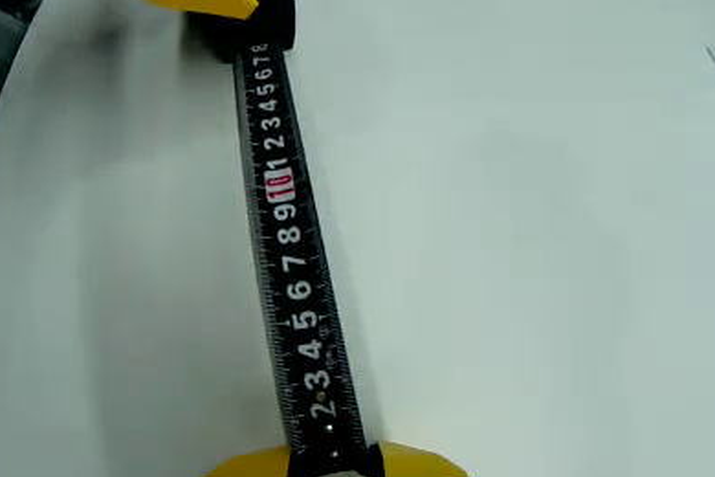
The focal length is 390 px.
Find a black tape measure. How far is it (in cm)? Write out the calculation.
Position in the image: (310, 367)
Edges: (258, 268), (322, 254)
Size in pixels = sqrt((322 - 258)**2 + (268 - 254)**2) = 66 px
True size ~ 2.1 cm
Depth = focal length * true size / size in pixels = 390 * 2.1 / 66 = 12.4 cm
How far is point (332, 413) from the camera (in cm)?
11.0
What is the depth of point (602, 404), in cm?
12.2
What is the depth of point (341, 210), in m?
0.147
